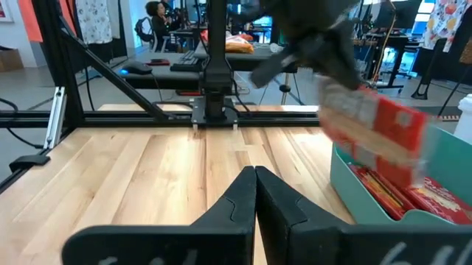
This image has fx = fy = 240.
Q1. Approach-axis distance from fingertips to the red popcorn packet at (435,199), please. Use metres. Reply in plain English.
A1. For the fingertips to be even with the red popcorn packet at (435,199), the arm must advance 0.180 m.

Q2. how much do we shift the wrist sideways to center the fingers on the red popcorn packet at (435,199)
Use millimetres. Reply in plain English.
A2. In the left-right direction, the red popcorn packet at (435,199) is displaced from the claw by 269 mm right.

